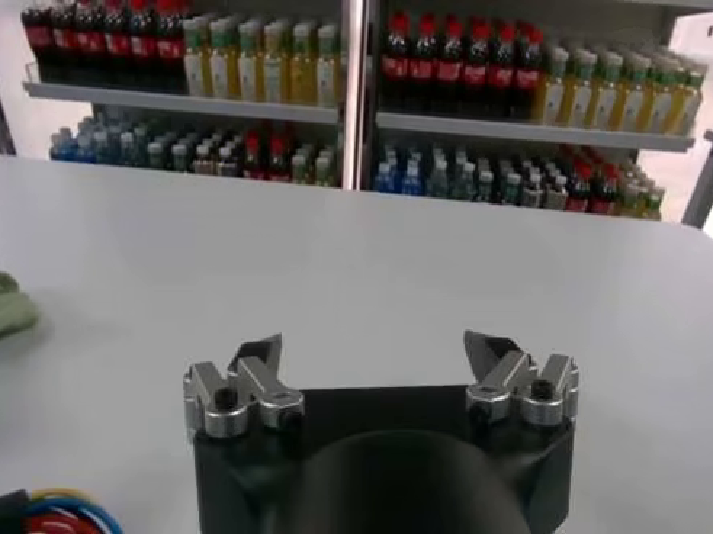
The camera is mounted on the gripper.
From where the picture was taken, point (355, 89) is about 121.0 centimeters away.
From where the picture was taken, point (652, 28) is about 145.9 centimeters away.
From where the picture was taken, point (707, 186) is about 113.8 centimeters away.
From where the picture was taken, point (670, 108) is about 124.0 centimeters away.
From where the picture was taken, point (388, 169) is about 142.0 centimeters away.
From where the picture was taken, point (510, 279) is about 44.2 centimeters away.
